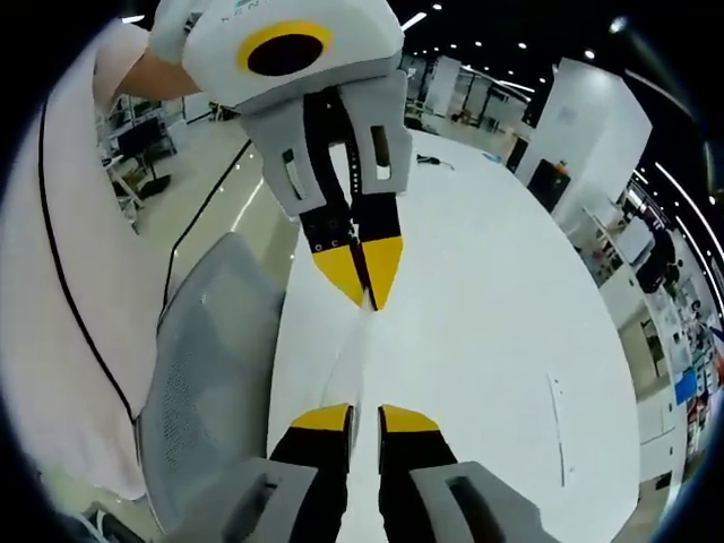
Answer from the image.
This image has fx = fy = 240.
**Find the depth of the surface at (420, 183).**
Approximately 81 centimeters.

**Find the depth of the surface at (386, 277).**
Approximately 14 centimeters.

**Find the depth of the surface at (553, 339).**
Approximately 47 centimeters.

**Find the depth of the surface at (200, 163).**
Approximately 256 centimeters.

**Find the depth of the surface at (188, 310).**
Approximately 26 centimeters.

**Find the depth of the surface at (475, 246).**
Approximately 63 centimeters.

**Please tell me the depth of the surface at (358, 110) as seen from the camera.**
Around 9 centimeters.

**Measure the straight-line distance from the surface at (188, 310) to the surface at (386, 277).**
That's roughly 28 centimeters.

